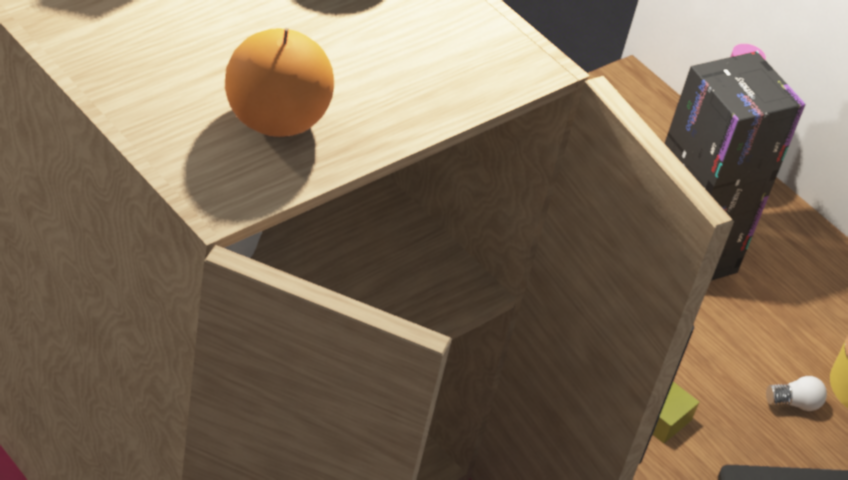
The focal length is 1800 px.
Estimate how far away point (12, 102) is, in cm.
109.5
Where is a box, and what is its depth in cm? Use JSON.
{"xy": [735, 140], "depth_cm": 146.1}
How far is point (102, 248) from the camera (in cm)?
107.2
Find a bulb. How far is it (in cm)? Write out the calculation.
Pixel: (798, 393)
Opposite edges: (766, 393), (826, 393)
Apparent size = 826 - 766 = 60 px
Actual size: about 5.0 cm
Distance = focal length * actual size / apparent size = 1800 * 5.0 / 60 = 150.0 cm
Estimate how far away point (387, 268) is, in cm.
125.5
